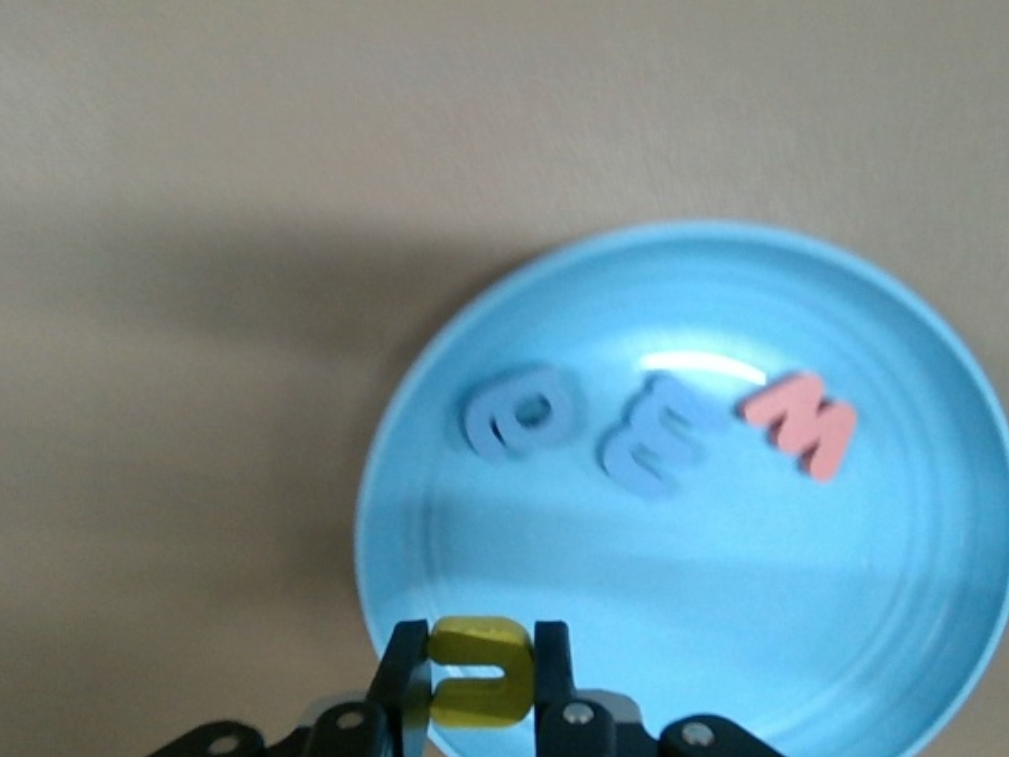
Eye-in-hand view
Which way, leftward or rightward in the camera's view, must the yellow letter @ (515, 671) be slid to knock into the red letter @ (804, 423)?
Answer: Rightward
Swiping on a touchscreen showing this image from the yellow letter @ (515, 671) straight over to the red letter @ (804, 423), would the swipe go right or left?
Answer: Right
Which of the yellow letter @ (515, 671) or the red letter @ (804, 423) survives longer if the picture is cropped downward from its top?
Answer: The yellow letter
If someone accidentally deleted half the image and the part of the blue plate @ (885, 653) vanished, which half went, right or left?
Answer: Right
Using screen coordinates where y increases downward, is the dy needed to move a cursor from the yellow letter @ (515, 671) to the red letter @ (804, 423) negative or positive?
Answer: Negative
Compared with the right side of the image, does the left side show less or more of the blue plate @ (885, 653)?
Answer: Less
